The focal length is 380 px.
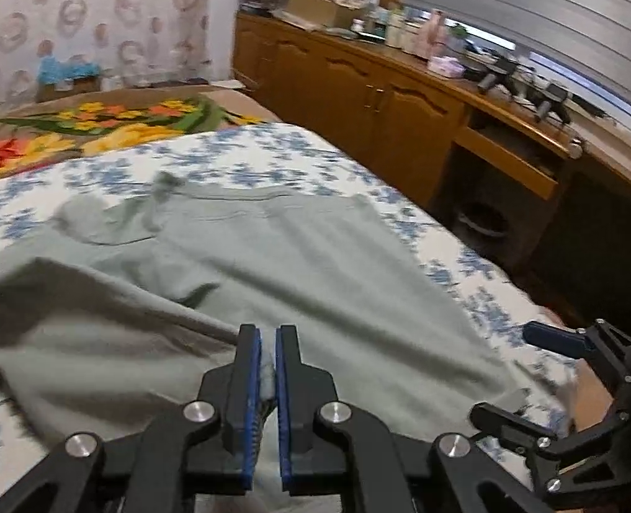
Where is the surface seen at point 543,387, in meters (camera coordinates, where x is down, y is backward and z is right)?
(0.105, -0.254, 0.186)

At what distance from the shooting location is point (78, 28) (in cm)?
136.7

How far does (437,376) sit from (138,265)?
21.6 centimetres

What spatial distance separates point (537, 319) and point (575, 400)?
0.090 metres

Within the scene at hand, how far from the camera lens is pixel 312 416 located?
82 mm

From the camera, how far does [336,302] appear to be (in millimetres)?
269

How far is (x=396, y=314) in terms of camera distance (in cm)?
27.2

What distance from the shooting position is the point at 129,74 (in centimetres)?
169.4

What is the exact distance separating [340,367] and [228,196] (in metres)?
0.192

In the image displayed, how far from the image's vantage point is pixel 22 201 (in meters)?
0.273

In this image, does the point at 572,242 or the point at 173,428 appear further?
the point at 572,242

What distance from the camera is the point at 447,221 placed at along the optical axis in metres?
1.542

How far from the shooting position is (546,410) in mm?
237

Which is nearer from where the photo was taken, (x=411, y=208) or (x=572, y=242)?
(x=411, y=208)

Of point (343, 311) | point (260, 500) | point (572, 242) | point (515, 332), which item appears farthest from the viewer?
point (572, 242)

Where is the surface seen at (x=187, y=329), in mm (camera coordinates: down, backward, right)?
(41, -203, -71)

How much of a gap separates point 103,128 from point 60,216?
882mm

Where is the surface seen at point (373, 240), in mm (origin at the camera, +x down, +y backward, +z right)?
(-14, -337, 52)

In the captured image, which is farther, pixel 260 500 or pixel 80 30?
pixel 80 30

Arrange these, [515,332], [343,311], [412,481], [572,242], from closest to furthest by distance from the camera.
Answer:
1. [412,481]
2. [343,311]
3. [515,332]
4. [572,242]

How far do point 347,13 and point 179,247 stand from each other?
1.708 m

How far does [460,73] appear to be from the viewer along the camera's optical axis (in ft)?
4.165

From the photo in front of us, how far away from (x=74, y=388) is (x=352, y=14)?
1874 millimetres
